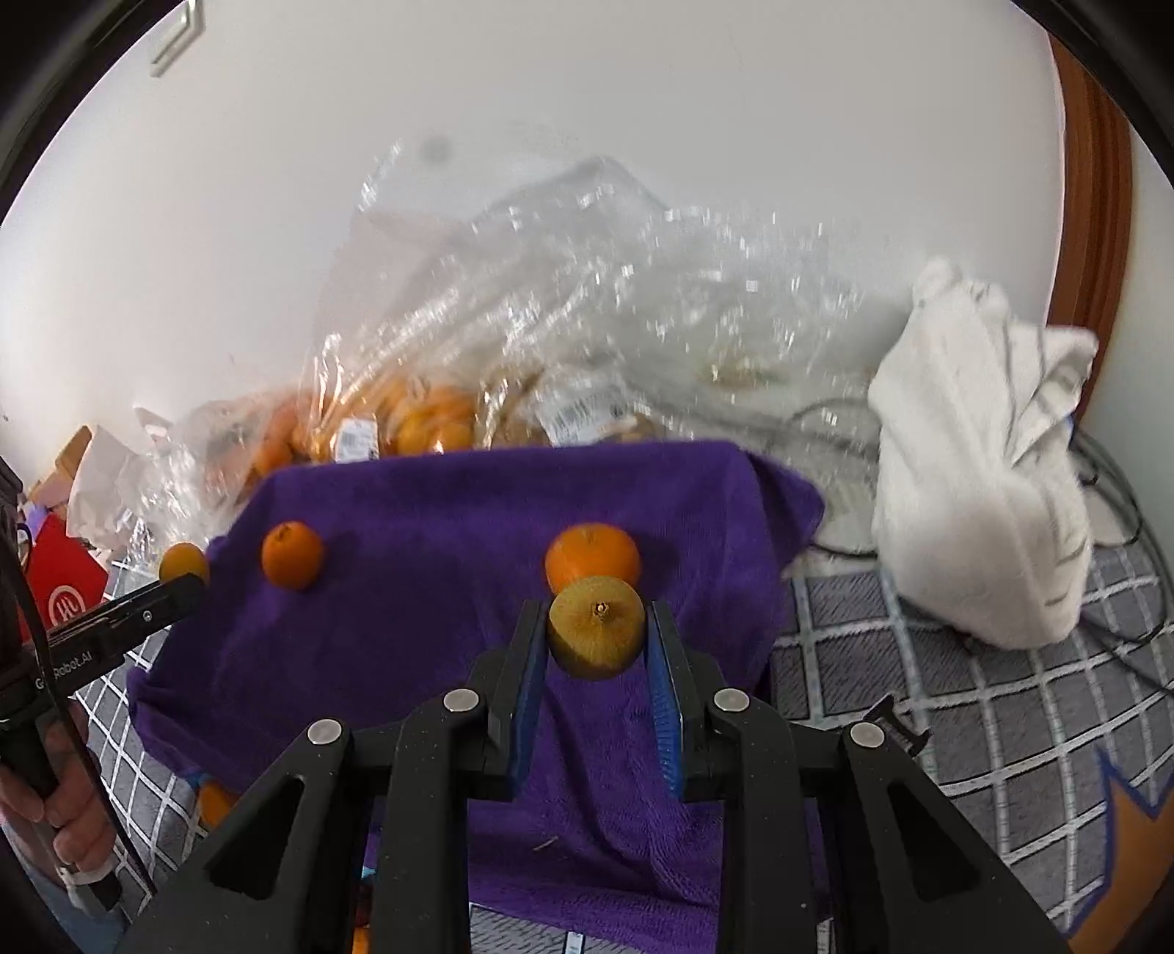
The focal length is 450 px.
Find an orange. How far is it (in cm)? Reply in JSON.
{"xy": [580, 551], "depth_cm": 18.8}
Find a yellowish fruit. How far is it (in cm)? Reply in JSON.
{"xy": [596, 617], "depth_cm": 10.9}
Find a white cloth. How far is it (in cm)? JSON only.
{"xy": [980, 525], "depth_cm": 12.9}
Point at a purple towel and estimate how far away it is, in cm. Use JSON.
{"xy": [434, 544], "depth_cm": 24.4}
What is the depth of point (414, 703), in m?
0.175
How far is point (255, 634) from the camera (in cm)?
21.1
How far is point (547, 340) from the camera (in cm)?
28.8
